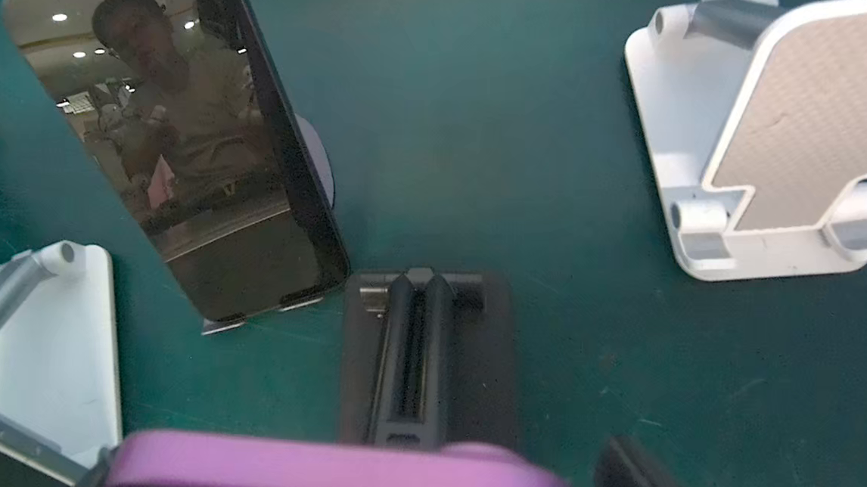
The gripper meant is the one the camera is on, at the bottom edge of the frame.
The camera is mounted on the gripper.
Tell me the along-axis distance from the gripper's tips to the black phone stand at pixel <428, 359>.
The approach-axis offset between the TCP and the black phone stand at pixel <428, 359> is 60 mm.
Which way is the black phone stand at pixel <428, 359>, left or right of the gripper jaws?
To reach the black phone stand at pixel <428, 359>, the hand has to go right.
